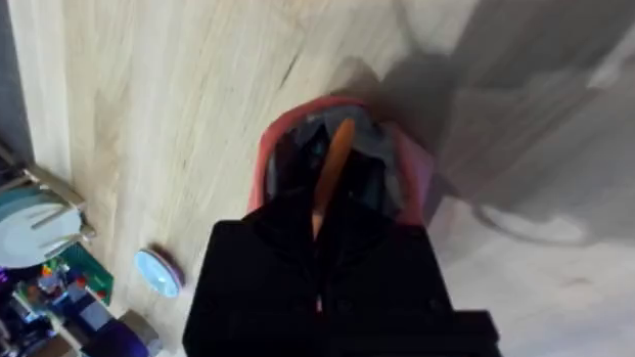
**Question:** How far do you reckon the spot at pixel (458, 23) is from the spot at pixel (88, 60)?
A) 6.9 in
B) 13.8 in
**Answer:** B) 13.8 in

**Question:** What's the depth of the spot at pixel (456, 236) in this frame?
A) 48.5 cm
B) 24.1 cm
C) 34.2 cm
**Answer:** B) 24.1 cm

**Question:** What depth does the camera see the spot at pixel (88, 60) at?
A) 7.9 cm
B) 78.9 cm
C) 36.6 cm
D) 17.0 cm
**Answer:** C) 36.6 cm

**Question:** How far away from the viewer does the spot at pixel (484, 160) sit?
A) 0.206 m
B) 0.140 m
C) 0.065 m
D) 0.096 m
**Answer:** A) 0.206 m

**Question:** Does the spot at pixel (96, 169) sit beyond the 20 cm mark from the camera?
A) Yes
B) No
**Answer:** A) Yes

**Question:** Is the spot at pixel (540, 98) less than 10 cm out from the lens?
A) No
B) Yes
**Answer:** A) No

